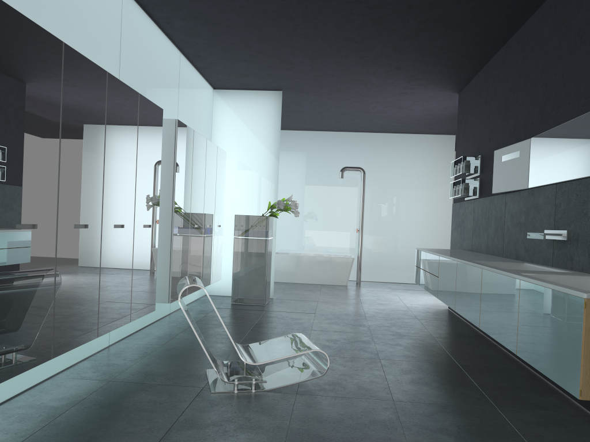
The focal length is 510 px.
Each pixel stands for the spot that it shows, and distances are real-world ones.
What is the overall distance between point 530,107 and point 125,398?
4.95 metres

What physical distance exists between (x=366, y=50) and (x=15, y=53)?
4.96 meters

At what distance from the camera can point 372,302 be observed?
9.39 meters

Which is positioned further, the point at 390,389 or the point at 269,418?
the point at 390,389

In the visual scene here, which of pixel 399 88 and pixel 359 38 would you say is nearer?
pixel 359 38

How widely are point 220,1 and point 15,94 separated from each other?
3197mm

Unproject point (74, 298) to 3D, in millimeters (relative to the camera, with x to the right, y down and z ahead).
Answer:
(-1660, 500, 3847)

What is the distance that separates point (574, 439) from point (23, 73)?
4.29 m

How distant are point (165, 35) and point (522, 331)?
220 inches

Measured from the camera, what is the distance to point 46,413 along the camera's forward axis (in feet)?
11.5

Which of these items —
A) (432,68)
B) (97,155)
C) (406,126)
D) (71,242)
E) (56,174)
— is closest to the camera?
(56,174)

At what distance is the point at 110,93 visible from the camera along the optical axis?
4.29 metres

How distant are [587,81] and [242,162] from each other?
6.06 meters

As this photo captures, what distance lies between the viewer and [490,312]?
4.22 meters

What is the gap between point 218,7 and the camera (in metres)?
5.77

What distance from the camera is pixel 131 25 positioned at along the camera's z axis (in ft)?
18.4

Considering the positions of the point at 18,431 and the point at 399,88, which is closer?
the point at 18,431

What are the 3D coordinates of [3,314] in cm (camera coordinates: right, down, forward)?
(-172, 49, 302)

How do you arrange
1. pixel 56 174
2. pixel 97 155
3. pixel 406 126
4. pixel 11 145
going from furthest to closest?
pixel 406 126 > pixel 97 155 > pixel 56 174 > pixel 11 145

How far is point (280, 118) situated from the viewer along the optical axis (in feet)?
30.3

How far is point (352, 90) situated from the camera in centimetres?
901

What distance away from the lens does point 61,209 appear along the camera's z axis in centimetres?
360

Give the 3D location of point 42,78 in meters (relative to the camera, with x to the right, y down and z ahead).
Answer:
(-1.63, -1.00, 3.31)
